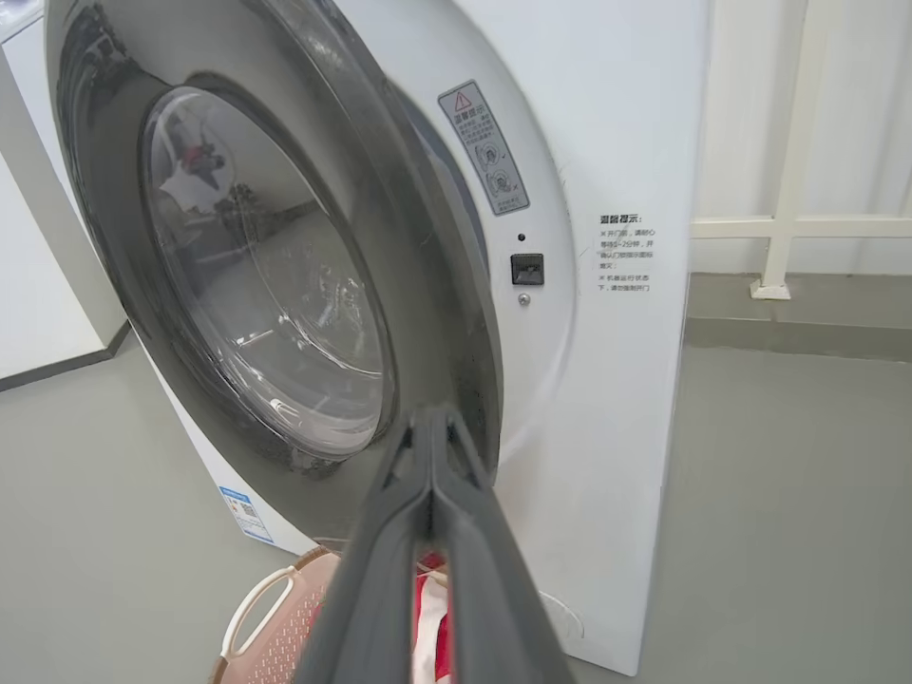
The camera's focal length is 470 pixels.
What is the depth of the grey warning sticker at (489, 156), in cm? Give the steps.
True span ~ 8.5 cm
Edge pixels: (456, 89), (516, 210)
Apparent span = sqrt((516 - 456)**2 + (210 - 89)**2) = 135 px
Distance = focal length * true span / apparent span = 470 * 8.5 / 135 = 29.6 cm
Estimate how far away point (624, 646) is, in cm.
48.3
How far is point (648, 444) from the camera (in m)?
0.341
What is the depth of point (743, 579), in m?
0.604
